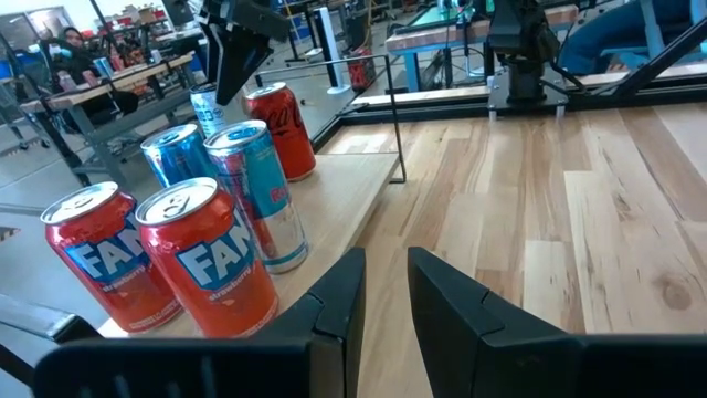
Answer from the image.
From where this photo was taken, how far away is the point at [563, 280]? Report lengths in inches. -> 12.4in.
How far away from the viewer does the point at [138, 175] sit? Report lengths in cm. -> 338.1cm.
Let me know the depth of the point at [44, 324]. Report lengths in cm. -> 12.9cm.
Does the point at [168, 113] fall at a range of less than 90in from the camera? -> No.
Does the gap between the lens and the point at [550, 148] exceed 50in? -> No.
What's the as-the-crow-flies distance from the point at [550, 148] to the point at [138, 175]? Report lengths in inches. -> 146.1in.
